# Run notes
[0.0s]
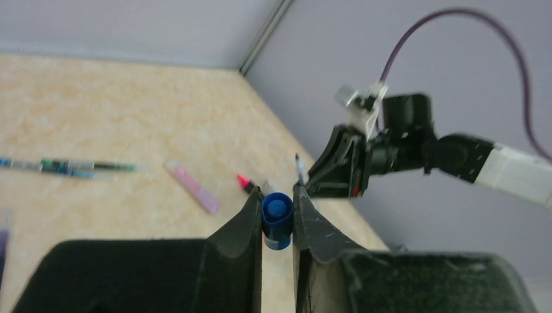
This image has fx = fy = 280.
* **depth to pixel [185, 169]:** 49.2 cm
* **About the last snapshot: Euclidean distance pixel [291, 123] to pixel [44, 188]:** 64.9 cm
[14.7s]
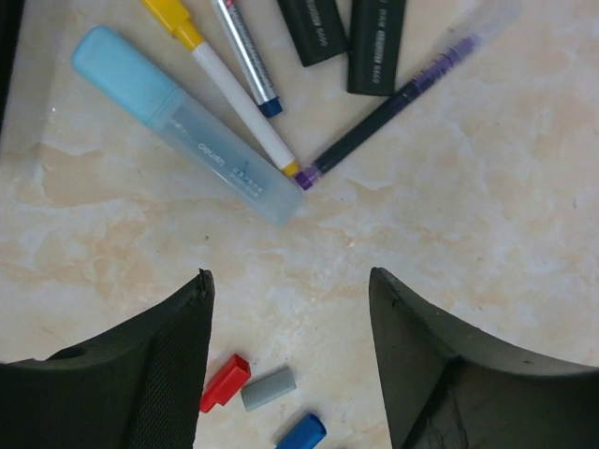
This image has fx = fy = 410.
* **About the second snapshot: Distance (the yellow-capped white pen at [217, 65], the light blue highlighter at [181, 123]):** 3.1 cm
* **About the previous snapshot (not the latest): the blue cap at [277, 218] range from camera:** 12.3 cm
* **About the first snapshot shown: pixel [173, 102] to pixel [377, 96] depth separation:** 21.9 cm
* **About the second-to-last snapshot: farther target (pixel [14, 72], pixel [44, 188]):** pixel [14, 72]
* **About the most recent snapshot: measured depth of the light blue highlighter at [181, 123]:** 17.8 cm
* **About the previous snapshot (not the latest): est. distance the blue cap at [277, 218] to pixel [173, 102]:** 55.4 cm
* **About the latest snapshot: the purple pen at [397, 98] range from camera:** 20.2 cm
